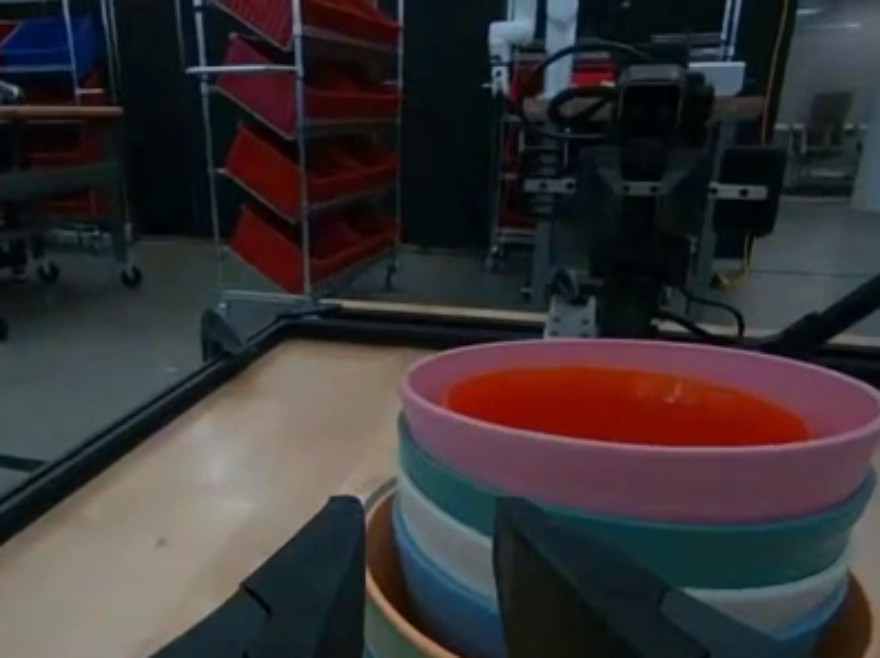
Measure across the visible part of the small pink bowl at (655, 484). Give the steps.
True size ≈ 12.6 cm
Opposite edges: (407, 418), (879, 442)
Apparent size = √((879 - 407)² + (442 - 418)²) = 473 px
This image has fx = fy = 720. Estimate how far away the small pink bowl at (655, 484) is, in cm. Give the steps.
Distance = focal length × true size / apparent size = 720 × 12.6 / 473 = 19.2 cm
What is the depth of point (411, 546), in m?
0.227
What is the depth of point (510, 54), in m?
2.621
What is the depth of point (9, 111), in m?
3.306
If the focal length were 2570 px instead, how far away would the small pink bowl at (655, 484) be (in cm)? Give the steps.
Distance = focal length × true size / apparent size = 2570 × 12.6 / 473 = 68.5 cm
